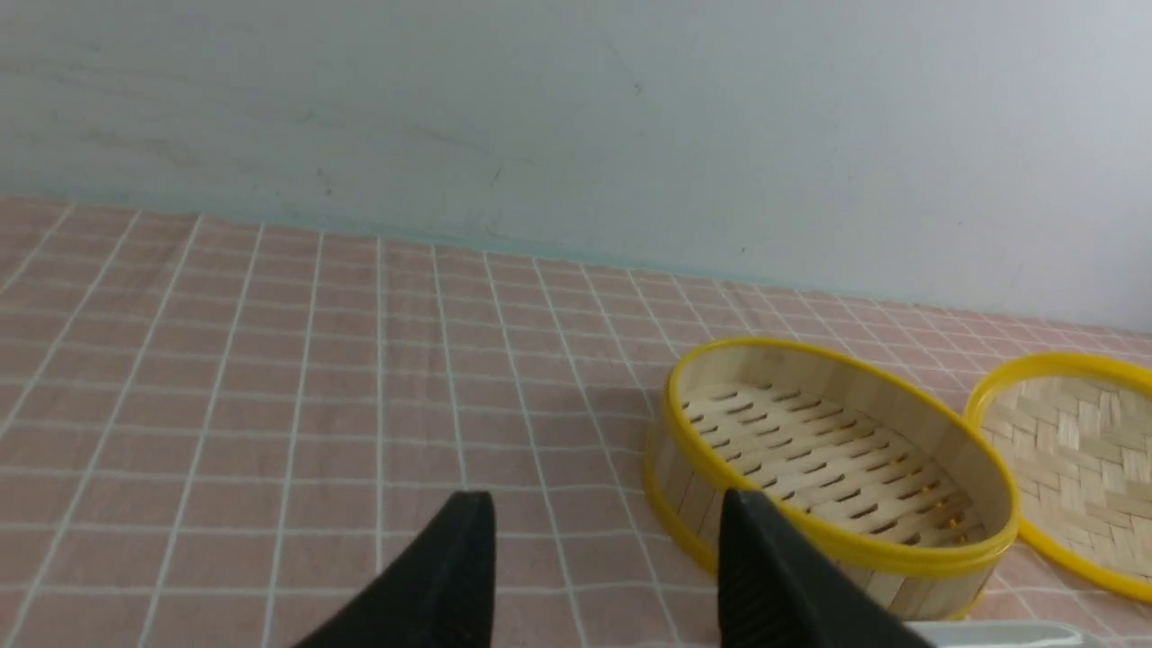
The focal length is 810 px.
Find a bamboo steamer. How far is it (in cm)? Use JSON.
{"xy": [794, 424], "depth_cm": 58.0}
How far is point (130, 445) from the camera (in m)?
0.441
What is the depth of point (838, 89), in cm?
77.7
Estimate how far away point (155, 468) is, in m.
0.431
